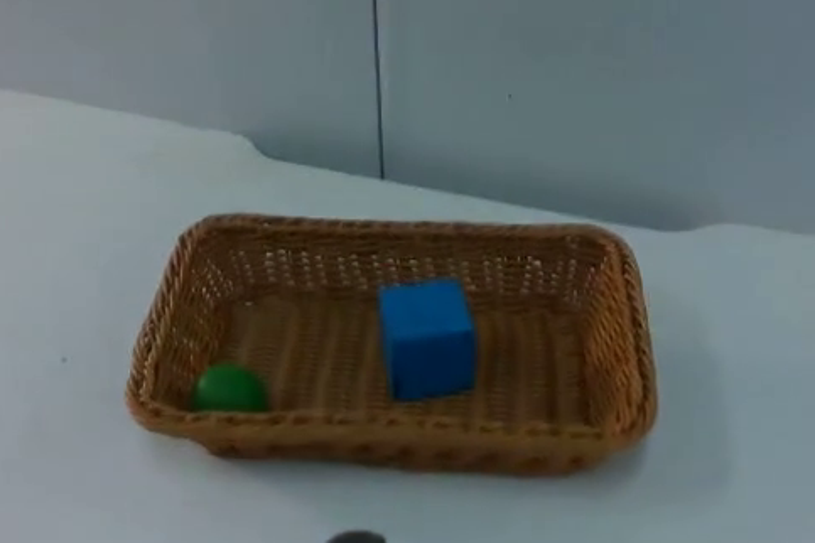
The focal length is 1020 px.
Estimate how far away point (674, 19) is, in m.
0.691
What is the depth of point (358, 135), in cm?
85.5
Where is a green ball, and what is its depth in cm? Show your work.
Position in the image: (225, 388)
Opposite edges: (194, 387), (265, 387)
Size in pixels = 265 - 194 = 71 px
Actual size: about 4.0 cm
Depth = focal length * actual size / size in pixels = 1020 * 4.0 / 71 = 57.5 cm
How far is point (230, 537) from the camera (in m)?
0.567
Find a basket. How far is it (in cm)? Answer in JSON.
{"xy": [270, 295], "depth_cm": 70.8}
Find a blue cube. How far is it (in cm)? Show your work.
Position in the image: (427, 331)
Opposite edges: (420, 283), (436, 395)
Size in pixels = sqrt((436 - 420)^2 + (395 - 283)^2) = 113 px
Actual size: about 6.9 cm
Depth = focal length * actual size / size in pixels = 1020 * 6.9 / 113 = 62.3 cm
